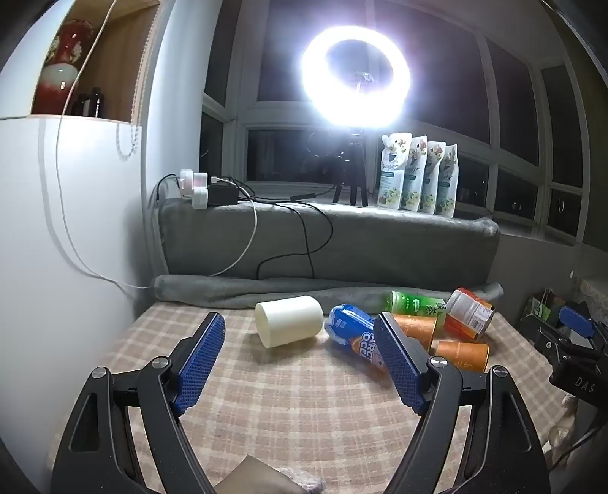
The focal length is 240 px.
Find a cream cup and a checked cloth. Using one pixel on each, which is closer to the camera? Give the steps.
Cream cup: pixel (288, 321), depth ≈ 34.4 cm
Checked cloth: pixel (288, 395), depth ≈ 27.1 cm
Compare the depths: 27.1 < 34.4
Closer: checked cloth
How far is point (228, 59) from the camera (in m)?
0.885
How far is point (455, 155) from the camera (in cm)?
54.7
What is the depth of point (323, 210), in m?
0.455
